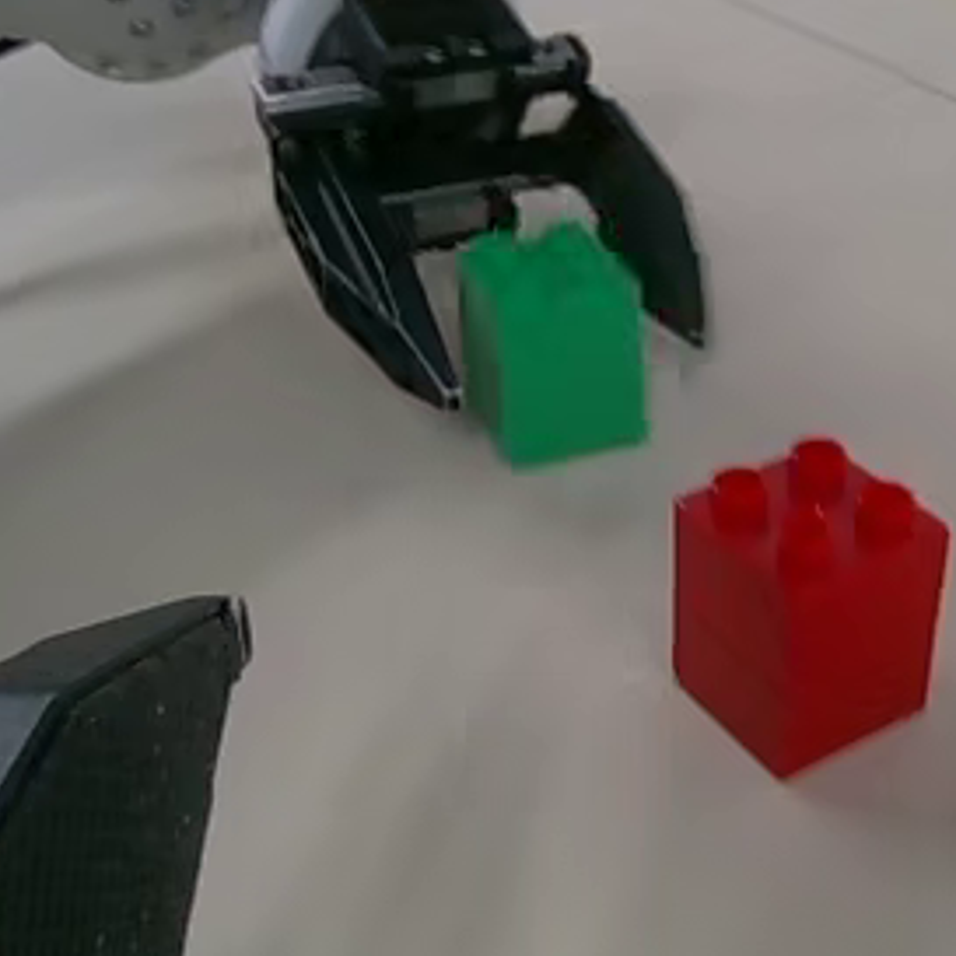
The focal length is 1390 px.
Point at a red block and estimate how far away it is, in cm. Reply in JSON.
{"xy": [807, 565], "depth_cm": 20.2}
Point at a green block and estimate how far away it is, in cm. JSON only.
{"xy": [551, 302], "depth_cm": 27.3}
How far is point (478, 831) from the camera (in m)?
0.21
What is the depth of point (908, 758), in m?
0.22
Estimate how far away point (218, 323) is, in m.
0.34
